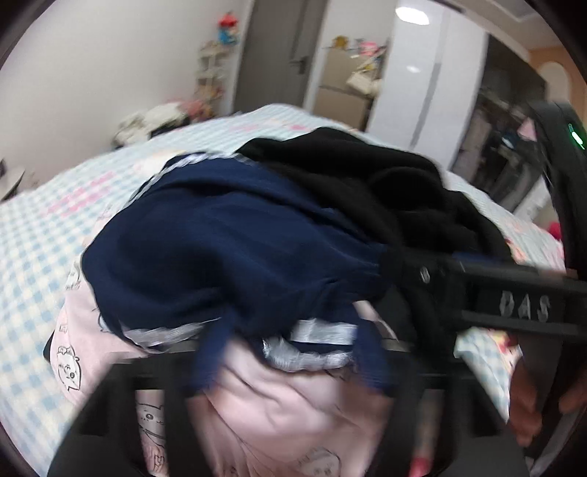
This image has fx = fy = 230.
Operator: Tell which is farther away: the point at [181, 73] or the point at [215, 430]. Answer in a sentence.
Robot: Ranking the point at [181, 73] and the point at [215, 430] by depth, the farther comes out as the point at [181, 73].
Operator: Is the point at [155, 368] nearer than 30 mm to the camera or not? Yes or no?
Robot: No
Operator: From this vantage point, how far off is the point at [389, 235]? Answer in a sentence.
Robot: The camera sees the point at [389, 235] at a depth of 182 mm.
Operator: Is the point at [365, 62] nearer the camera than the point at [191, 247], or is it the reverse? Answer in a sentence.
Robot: In this photo, of the point at [365, 62] and the point at [191, 247], the one closer to the camera is the point at [191, 247].
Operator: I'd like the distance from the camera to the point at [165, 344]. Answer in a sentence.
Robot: The distance from the camera to the point at [165, 344] is 109 mm.
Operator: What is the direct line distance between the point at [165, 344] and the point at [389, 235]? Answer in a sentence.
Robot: The 3D distance between the point at [165, 344] and the point at [389, 235] comes to 187 mm.
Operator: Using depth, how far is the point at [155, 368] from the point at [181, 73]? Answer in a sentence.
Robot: The segment joining the point at [155, 368] and the point at [181, 73] has a length of 2286 mm.
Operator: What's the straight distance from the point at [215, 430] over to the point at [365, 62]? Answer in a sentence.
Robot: distance from the point at [215, 430] to the point at [365, 62] is roughly 2103 mm
